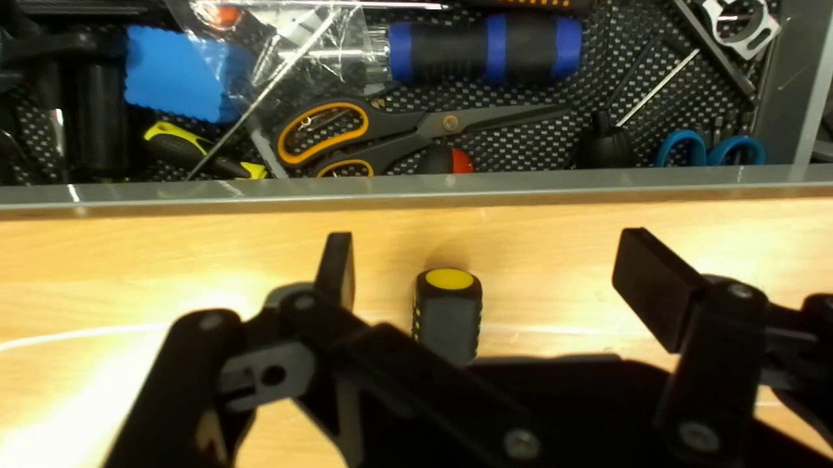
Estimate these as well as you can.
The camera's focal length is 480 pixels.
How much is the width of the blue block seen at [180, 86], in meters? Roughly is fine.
0.05 m
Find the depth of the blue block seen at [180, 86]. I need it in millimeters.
347 mm
